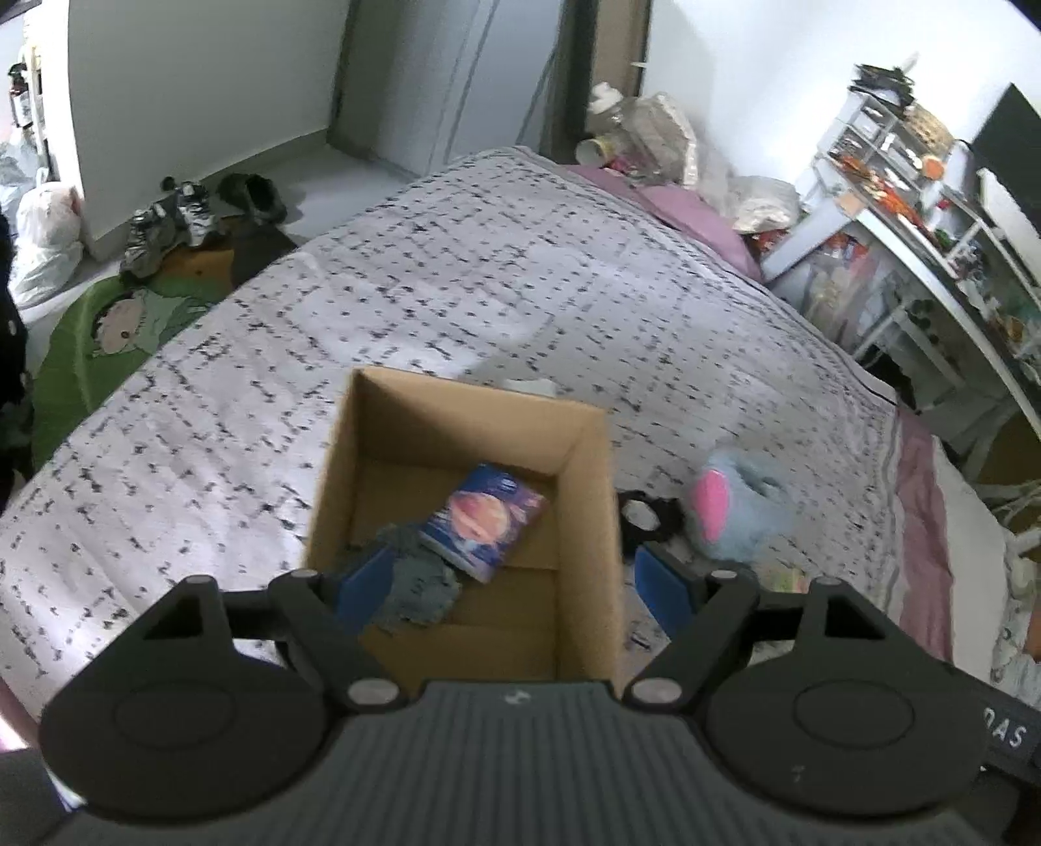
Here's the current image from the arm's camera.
[request] Which one's further back, the black-and-white patterned cover or the blue tissue pack? Tell me briefly.
[reply] That would be the black-and-white patterned cover.
[request] Distance of the cardboard box located at [410, 436] from the lens (centimeters)? Tell me briefly.
[reply] Around 30.8 cm.
[request] Would you mind estimating how wide the blue tissue pack is (centimeters)? Tell me briefly.
[reply] My estimate is 5.0 cm.
